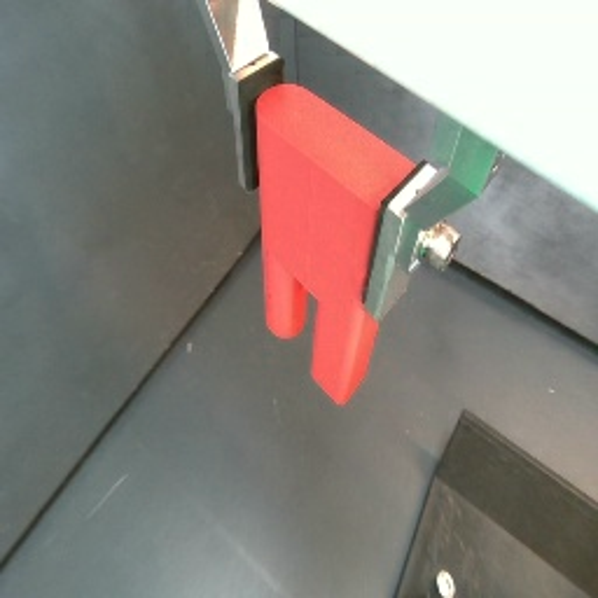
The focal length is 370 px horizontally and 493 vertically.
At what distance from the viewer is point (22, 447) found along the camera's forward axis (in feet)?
0.757

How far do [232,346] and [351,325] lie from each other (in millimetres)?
169

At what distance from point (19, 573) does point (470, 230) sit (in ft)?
1.273

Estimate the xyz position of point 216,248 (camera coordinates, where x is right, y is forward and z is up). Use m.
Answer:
(-0.066, 0.320, 0.034)

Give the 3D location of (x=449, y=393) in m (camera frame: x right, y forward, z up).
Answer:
(0.123, 0.285, -0.054)

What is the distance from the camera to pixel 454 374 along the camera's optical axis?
293 millimetres

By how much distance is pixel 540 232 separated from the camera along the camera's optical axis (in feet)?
1.003

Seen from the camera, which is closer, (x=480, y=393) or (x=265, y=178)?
(x=265, y=178)

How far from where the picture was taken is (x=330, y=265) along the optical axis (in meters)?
0.144

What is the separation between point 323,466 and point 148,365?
144mm

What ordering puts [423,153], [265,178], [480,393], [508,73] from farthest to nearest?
[423,153] > [480,393] > [265,178] > [508,73]

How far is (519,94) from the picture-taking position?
63 millimetres

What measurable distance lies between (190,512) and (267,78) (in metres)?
0.208

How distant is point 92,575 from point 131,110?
0.244 m

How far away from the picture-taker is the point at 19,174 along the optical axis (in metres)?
0.233

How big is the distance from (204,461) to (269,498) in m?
0.051

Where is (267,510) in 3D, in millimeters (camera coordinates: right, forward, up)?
(-17, 246, -106)

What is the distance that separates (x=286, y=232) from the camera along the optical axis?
158mm

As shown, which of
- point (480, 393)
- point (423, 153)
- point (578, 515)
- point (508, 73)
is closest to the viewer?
point (508, 73)

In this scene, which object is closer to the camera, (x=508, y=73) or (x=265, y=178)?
(x=508, y=73)

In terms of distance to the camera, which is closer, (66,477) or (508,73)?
(508,73)

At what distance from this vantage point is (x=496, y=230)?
0.318 m

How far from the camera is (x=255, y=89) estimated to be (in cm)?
14.5
